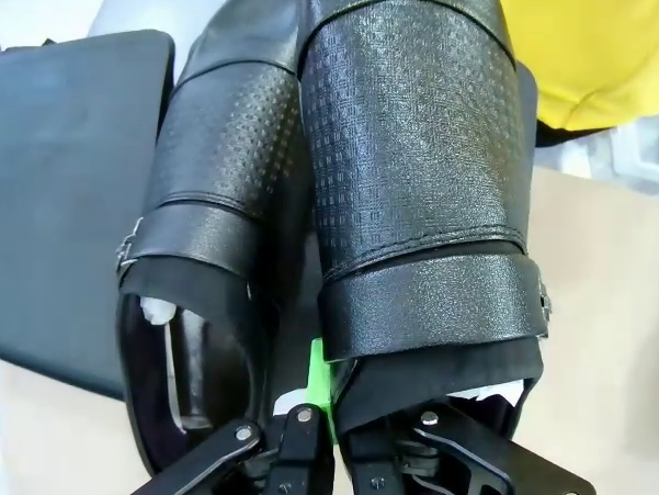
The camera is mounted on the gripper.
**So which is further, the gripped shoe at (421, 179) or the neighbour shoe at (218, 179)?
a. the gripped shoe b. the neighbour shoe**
b. the neighbour shoe

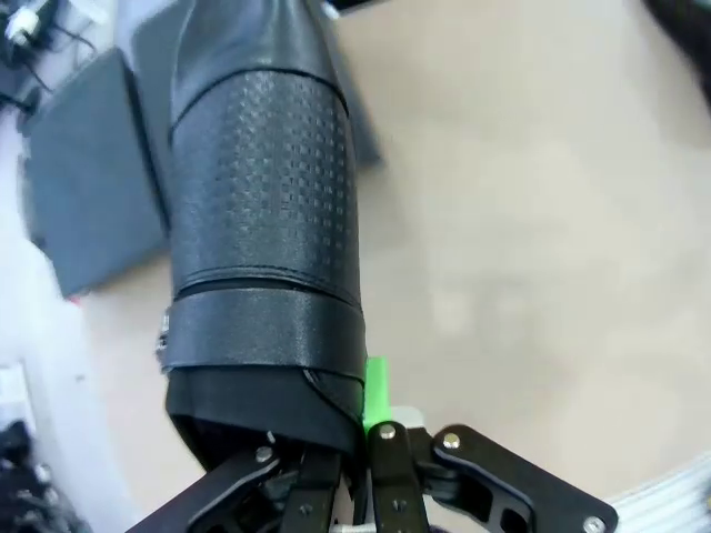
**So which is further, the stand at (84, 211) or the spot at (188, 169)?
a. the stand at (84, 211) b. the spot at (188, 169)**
a. the stand at (84, 211)

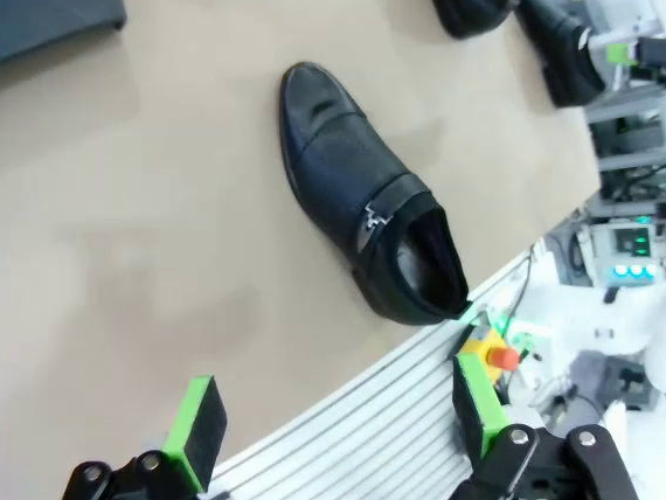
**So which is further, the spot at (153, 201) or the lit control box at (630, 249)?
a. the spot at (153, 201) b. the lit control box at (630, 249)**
b. the lit control box at (630, 249)

